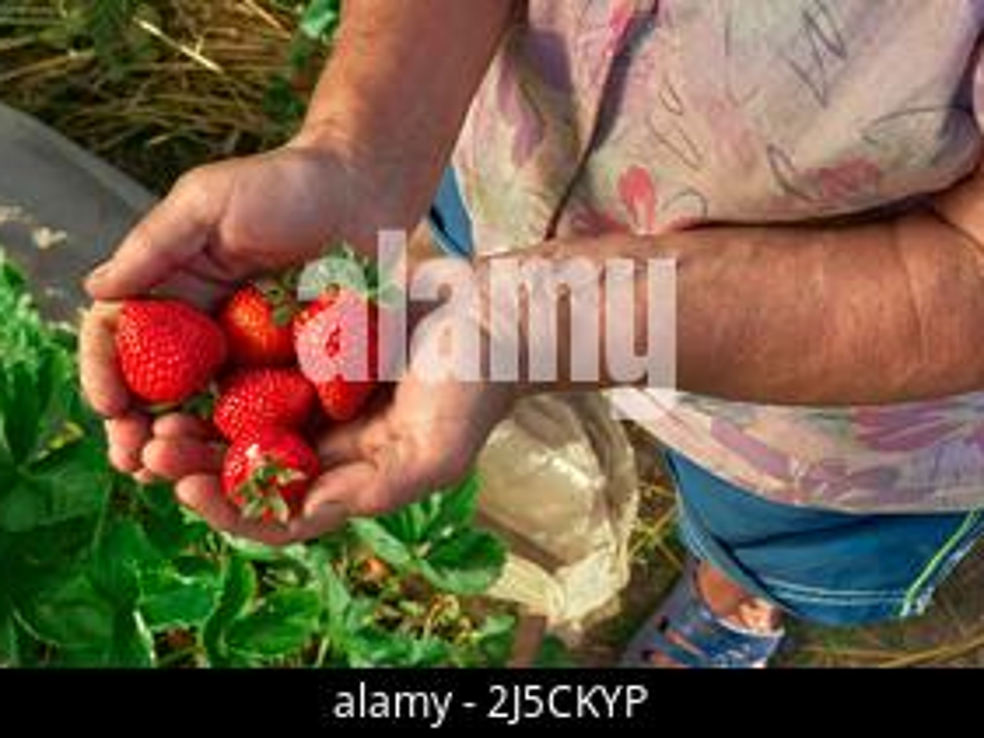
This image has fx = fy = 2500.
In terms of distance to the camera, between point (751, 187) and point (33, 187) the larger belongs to point (33, 187).
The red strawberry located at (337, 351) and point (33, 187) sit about 428mm from each other.
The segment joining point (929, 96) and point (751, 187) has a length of 74mm.
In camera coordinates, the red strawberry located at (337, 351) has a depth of 786mm.
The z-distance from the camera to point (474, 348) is 780mm.
